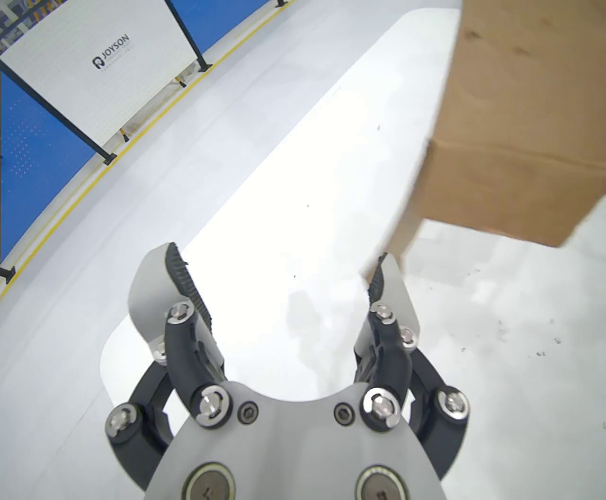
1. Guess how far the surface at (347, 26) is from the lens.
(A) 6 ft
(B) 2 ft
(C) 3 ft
A
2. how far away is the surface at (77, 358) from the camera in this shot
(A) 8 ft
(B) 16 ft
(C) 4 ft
C
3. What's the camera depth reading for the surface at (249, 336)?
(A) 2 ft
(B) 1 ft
B
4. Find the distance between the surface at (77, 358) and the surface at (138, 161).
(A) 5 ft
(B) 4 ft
A
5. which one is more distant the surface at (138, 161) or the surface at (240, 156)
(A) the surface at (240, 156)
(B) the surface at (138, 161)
B
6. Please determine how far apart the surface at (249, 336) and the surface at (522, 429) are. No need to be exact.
1 ft
